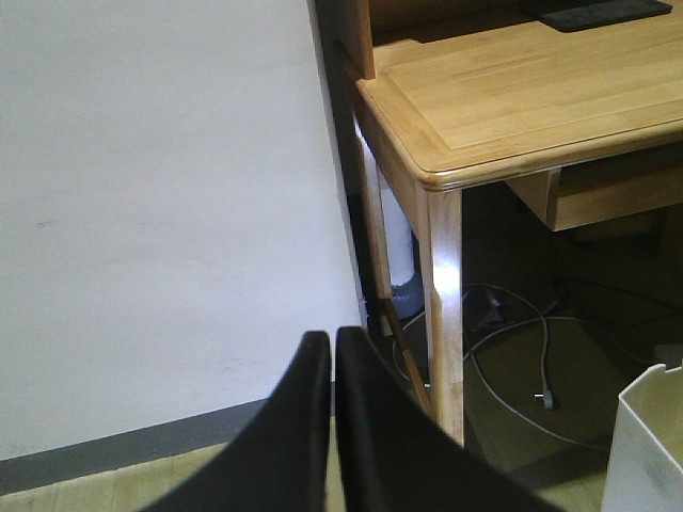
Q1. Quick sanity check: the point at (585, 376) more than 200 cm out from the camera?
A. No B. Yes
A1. A

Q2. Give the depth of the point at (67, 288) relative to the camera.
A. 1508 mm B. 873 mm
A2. B

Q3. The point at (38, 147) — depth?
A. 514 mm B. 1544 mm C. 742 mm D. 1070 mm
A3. C

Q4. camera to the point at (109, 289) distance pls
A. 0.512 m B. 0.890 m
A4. B

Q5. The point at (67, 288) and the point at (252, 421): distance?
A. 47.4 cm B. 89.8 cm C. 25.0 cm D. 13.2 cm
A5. B

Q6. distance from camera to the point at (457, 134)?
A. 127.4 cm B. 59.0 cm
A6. B

